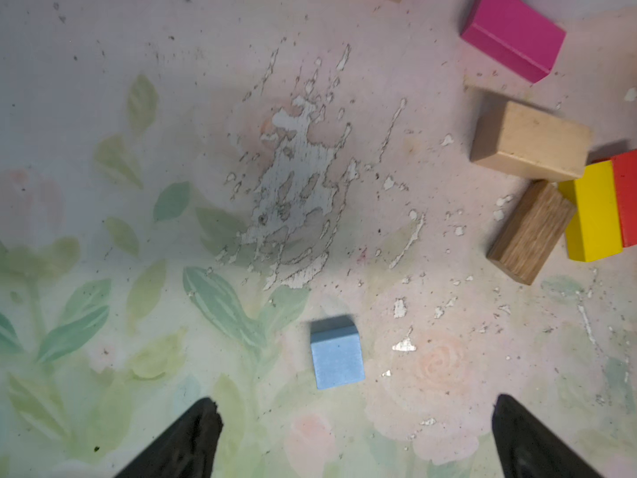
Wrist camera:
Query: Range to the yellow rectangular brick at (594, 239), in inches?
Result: Around 7.8 in.
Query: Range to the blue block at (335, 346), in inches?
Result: Around 7.0 in.
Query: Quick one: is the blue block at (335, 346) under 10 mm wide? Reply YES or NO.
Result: NO
